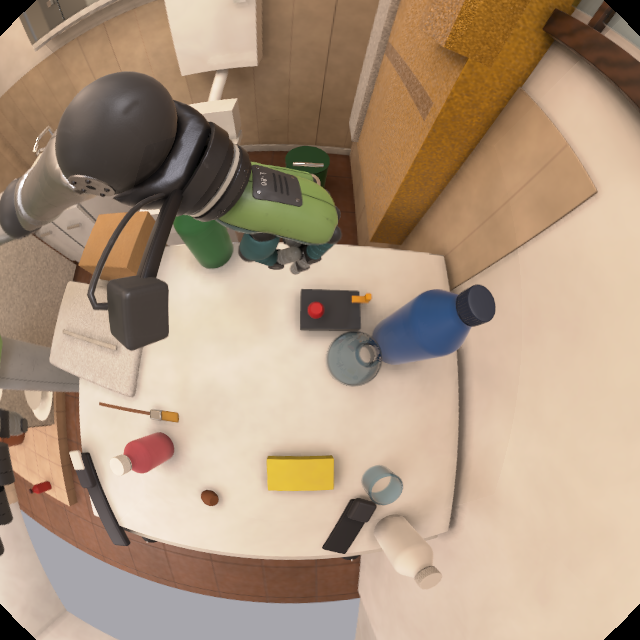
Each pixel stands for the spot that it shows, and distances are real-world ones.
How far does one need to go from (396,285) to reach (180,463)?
618 mm

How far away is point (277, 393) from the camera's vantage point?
1.598 feet

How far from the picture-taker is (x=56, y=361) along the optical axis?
16.34 inches

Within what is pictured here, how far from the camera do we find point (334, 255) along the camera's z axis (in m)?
0.57

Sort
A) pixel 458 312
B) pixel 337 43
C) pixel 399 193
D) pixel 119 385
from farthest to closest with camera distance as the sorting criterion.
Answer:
pixel 337 43 > pixel 399 193 > pixel 119 385 > pixel 458 312

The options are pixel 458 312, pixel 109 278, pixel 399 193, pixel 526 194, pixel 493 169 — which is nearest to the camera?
pixel 458 312

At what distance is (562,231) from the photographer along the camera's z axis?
0.829 ft

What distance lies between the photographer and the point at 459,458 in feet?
1.63

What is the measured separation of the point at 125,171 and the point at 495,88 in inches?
22.81

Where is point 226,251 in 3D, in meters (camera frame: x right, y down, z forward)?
(-0.197, -0.144, 0.506)

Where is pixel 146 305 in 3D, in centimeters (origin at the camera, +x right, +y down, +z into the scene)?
(-6.7, -0.6, 8.4)

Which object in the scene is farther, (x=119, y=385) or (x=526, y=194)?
(x=119, y=385)

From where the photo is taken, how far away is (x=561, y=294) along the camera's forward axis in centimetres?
26.9

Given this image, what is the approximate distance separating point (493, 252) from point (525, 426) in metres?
0.34

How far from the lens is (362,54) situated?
903 mm

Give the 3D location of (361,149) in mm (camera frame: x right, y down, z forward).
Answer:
(182, -747, 949)

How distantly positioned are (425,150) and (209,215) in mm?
543

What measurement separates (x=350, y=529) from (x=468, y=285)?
608 mm

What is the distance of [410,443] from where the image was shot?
1.601 feet

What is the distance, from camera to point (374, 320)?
1.776ft

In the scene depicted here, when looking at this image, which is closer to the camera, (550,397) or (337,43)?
(550,397)

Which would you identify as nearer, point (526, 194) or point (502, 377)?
point (526, 194)

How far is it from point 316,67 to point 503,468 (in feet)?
6.38
